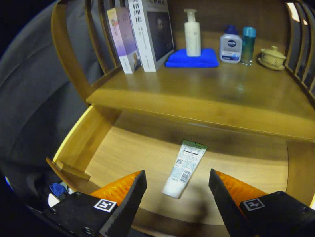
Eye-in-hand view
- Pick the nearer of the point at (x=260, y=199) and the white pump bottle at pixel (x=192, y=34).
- the point at (x=260, y=199)
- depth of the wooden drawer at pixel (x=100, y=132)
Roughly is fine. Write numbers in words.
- thirteen inches
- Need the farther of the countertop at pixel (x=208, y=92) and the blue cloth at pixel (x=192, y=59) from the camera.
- the blue cloth
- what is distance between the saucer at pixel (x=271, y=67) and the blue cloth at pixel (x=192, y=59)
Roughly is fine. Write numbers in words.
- nine inches
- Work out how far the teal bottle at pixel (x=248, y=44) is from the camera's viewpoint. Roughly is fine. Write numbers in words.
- nine inches
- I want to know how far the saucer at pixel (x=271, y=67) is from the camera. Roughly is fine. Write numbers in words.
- nine inches
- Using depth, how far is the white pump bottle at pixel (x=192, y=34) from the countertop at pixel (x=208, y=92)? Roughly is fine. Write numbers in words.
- eight inches
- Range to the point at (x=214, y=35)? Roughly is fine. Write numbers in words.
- thirteen inches
